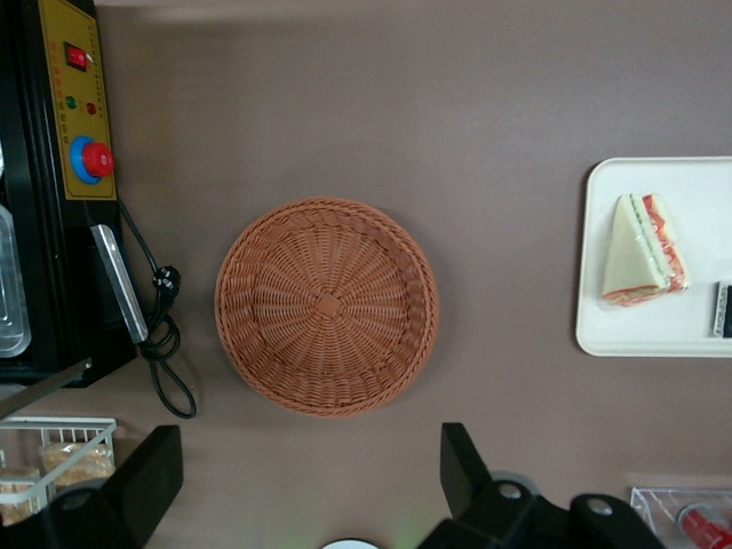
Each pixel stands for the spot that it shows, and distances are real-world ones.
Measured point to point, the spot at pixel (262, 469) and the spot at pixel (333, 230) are 39 centimetres apart.
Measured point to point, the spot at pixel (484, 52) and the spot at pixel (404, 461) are 58 centimetres apart.
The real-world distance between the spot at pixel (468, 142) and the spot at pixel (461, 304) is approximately 22 centimetres.
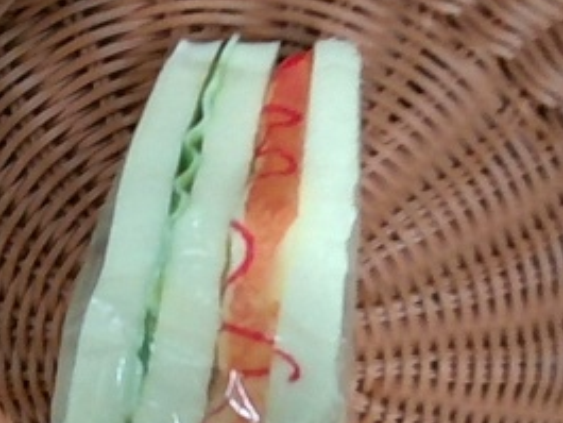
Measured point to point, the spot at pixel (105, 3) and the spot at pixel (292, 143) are 7 centimetres apart.
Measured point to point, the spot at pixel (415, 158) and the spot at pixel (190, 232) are 8 centimetres apart.
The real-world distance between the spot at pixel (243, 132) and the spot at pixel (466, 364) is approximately 10 centimetres.
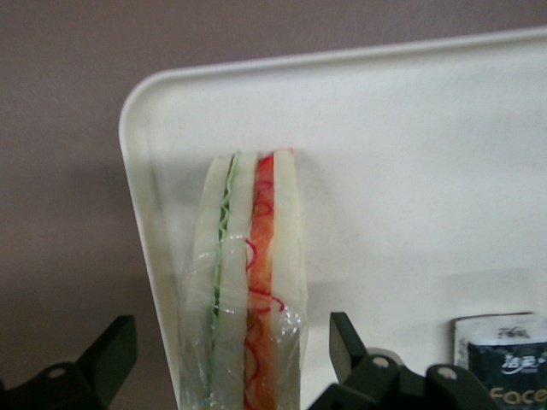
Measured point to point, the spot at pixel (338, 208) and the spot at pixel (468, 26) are 12 centimetres apart.
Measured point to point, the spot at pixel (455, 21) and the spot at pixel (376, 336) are 19 centimetres apart.
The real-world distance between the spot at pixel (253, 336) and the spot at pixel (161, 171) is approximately 12 centimetres.
